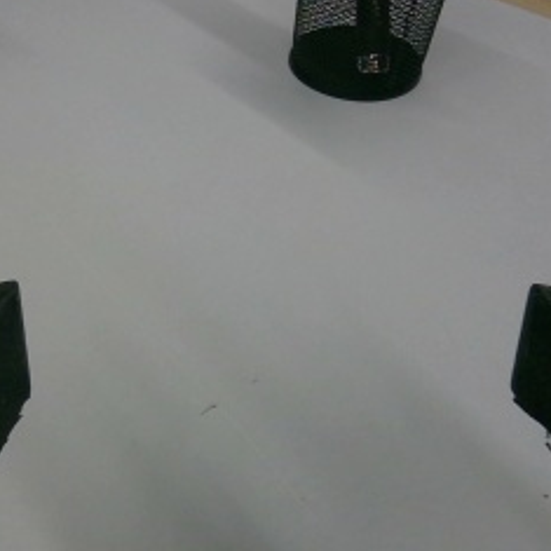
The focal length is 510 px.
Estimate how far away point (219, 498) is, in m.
0.16
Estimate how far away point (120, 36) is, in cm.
34.6
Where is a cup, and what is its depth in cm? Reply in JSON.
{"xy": [366, 33], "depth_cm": 27.1}
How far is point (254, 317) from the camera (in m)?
0.20
